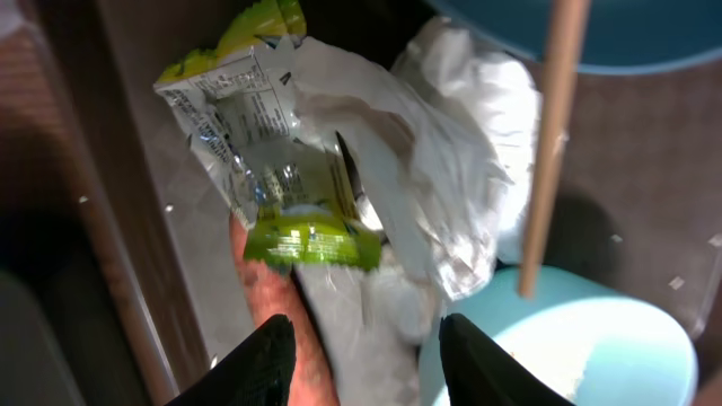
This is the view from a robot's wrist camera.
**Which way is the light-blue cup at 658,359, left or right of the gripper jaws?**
Right

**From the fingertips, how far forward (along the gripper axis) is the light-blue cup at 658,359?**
About 0.044 m

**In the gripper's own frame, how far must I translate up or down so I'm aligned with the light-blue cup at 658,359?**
Down 0.061 m

